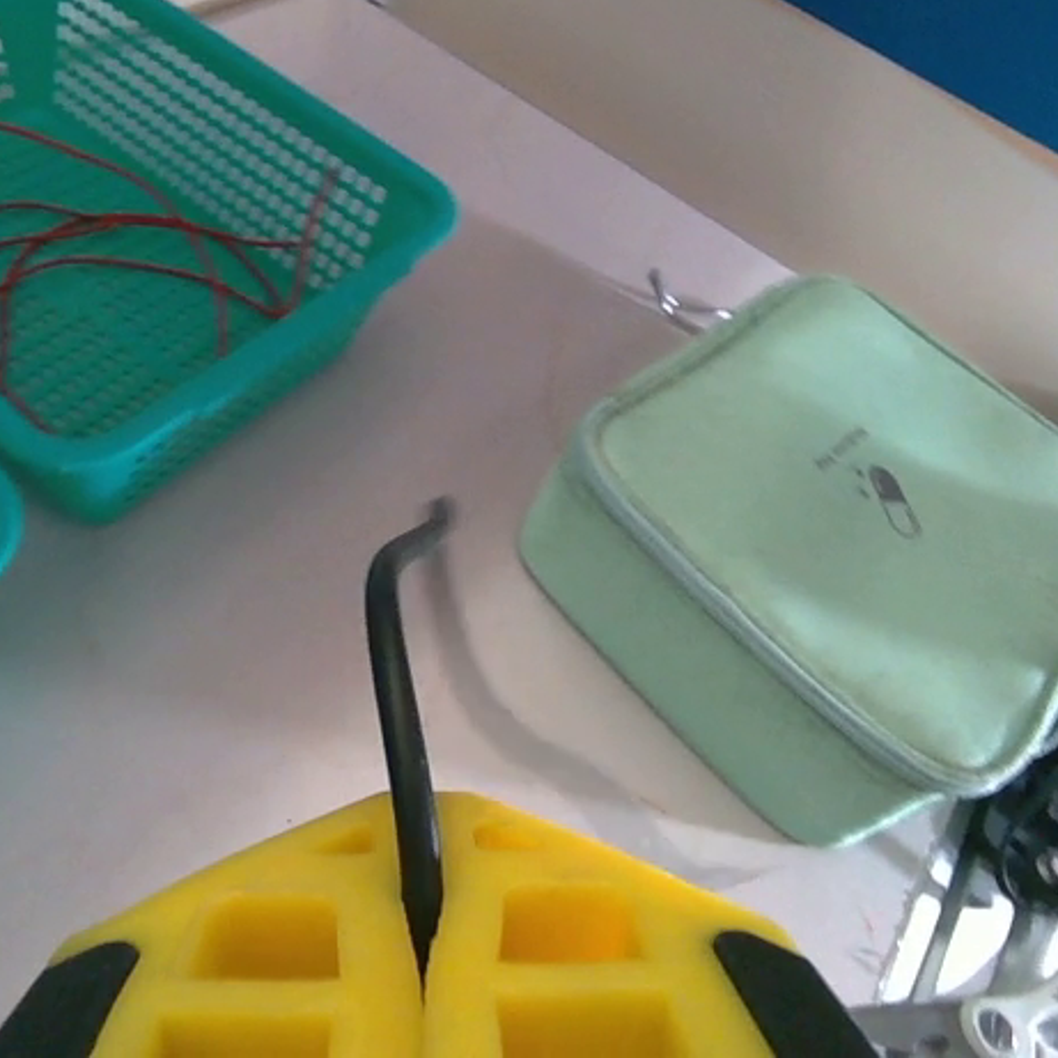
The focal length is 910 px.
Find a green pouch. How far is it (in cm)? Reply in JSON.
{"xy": [857, 570], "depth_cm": 39.8}
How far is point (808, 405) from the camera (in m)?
0.452
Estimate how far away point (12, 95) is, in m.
0.574
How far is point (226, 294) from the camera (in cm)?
53.0
